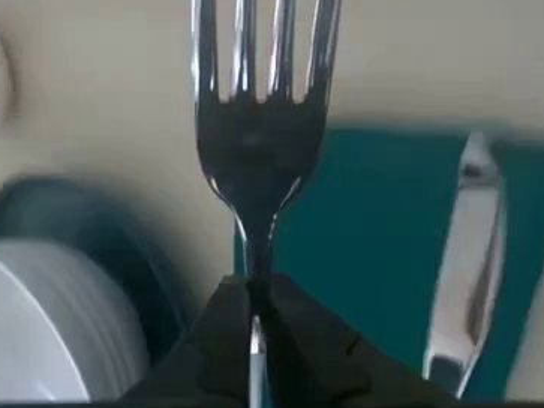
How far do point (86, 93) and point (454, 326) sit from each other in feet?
0.712

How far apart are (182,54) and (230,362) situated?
18.9 centimetres

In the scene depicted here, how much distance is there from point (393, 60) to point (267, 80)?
98mm

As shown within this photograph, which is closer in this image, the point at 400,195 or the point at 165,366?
the point at 165,366

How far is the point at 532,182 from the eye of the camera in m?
0.167

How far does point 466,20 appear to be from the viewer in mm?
166

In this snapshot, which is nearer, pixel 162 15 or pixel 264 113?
pixel 264 113

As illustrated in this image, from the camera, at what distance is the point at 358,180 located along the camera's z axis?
0.648 ft

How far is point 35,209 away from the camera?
0.287 meters

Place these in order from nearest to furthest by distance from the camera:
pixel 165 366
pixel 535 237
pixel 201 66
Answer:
pixel 165 366 → pixel 201 66 → pixel 535 237

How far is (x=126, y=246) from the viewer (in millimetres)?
266

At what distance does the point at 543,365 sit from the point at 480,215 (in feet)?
0.187

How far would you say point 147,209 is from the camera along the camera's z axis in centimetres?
26.3

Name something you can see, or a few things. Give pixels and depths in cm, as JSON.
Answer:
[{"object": "fork", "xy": [258, 140], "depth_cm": 9.8}]

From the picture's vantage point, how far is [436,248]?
0.188 meters

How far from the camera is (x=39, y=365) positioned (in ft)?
1.005

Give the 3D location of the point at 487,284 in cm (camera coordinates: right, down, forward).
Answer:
(7.6, 2.9, 18.2)

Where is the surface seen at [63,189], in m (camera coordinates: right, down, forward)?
(-0.123, -0.009, 0.273)
